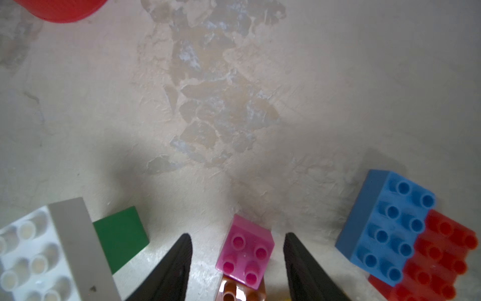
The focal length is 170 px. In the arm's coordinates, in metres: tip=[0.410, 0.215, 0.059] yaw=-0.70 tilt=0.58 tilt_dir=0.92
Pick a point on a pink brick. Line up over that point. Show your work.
Pink brick: at (245, 256)
Going straight down, the gripper lands at: (239, 231)
Offset right in the picture ~ 0.004 m
Offset up in the picture ~ -0.015 m
Picture right, in the arm's axes = (cos(yaw), sin(yaw)) = (cos(-0.70), sin(-0.70)) = (0.765, -0.644)
Picture up, in the arm's axes = (-sin(yaw), cos(yaw)) = (0.644, 0.765)
Move = offset right * picture right + offset up * picture up = 0.004 * (0.765, -0.644) + (-0.015) * (0.644, 0.765) = (-0.007, -0.014) m
Goal = tip + move = (0.410, 0.215) + (-0.007, -0.014) = (0.403, 0.201) m
Distance to move = sqrt((-0.007)**2 + (-0.014)**2) = 0.016 m
Lined up before moving (within 0.02 m)? 0.016 < 0.02, so yes
